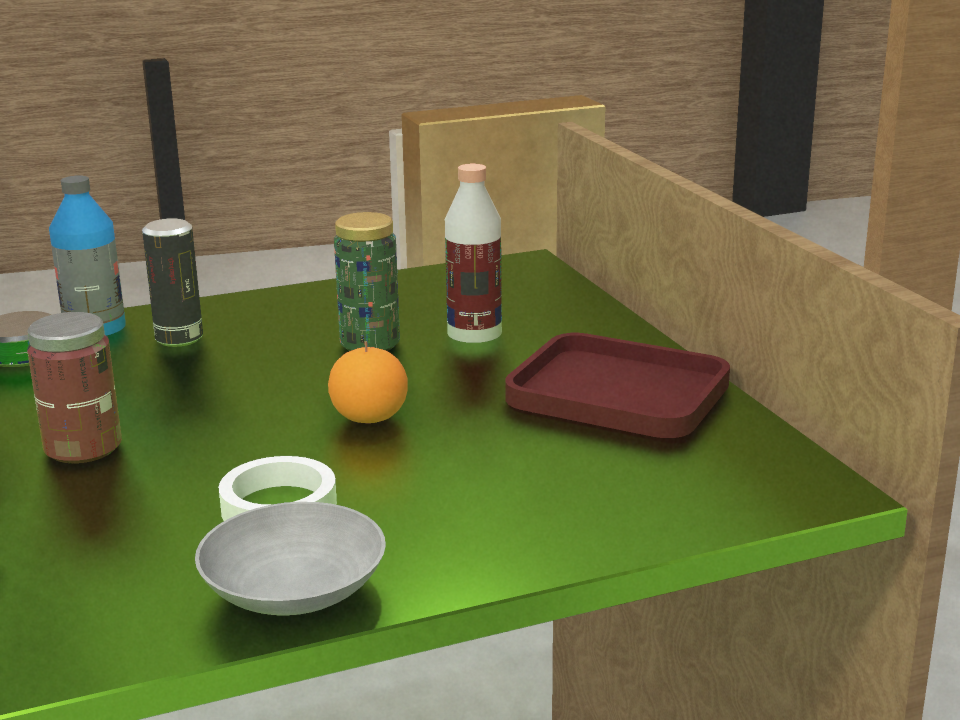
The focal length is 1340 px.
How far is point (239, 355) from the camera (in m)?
1.456
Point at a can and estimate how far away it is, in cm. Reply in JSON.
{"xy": [173, 282], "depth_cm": 144.8}
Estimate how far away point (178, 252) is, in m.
1.438
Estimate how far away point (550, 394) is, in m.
1.303
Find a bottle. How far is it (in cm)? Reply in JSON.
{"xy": [473, 260], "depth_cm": 144.3}
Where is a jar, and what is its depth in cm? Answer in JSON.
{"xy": [367, 281], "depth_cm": 141.5}
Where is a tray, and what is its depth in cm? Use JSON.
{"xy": [619, 384], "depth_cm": 136.5}
